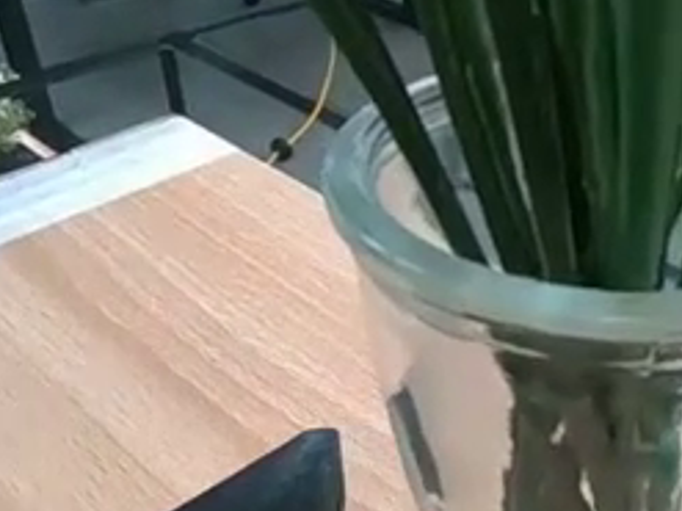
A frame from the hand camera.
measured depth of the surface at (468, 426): 8.5 centimeters.
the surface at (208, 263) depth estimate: 32.4 centimeters.
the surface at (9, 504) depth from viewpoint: 24.0 centimeters.
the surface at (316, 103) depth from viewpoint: 273.2 centimeters.
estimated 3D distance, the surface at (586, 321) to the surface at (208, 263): 26.0 centimeters.
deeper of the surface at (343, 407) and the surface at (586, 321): The surface at (343, 407).
